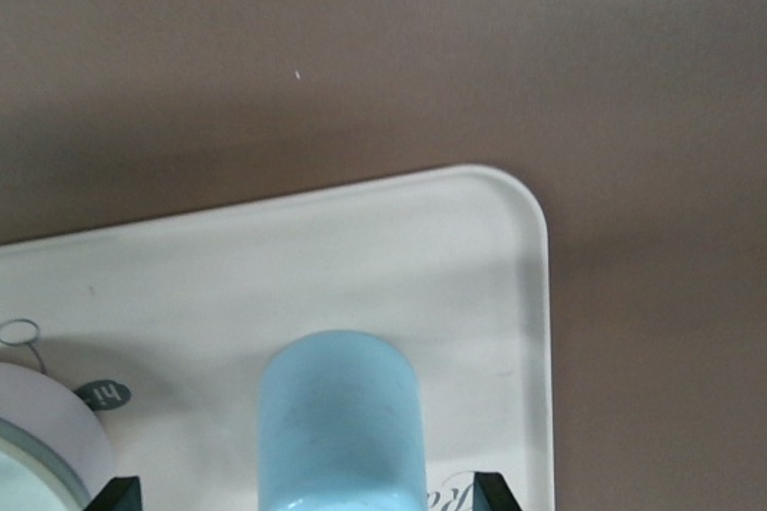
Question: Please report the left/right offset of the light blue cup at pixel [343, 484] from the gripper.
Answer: Maybe 0.4 in to the right.

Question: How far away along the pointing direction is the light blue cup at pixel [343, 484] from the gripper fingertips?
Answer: 0.4 in more.

